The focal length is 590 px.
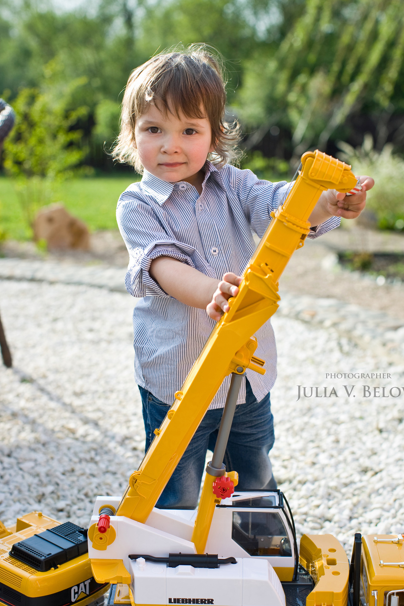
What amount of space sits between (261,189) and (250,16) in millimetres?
30589

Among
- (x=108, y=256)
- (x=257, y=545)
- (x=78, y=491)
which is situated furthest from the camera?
(x=108, y=256)

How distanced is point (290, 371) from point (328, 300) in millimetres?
1478

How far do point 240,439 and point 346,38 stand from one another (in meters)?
8.24

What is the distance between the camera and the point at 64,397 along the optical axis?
3.33 metres

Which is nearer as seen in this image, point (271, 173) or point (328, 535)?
point (328, 535)

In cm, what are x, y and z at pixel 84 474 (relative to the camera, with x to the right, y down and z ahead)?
(-50, 73, 255)

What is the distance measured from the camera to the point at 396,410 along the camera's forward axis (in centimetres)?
310

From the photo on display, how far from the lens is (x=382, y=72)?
17.8 m

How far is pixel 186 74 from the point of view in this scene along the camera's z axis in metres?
1.44

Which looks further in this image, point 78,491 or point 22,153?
point 22,153

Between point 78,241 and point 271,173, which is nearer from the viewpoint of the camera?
point 78,241

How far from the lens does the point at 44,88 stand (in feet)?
39.0

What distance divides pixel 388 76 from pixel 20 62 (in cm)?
2790

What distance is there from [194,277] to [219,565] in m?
0.68

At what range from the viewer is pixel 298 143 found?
1768 centimetres

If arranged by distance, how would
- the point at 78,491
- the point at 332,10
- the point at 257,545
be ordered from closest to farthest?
the point at 257,545
the point at 78,491
the point at 332,10

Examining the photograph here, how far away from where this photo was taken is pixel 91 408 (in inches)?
126

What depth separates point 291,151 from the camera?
18.2m

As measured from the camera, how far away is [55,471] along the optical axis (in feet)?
8.41

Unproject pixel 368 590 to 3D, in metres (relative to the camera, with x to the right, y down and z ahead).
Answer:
(0.39, 0.67, 1.40)

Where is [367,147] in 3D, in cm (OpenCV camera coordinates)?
(289, -273, 1037)

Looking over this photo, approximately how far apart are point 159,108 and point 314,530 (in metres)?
1.60
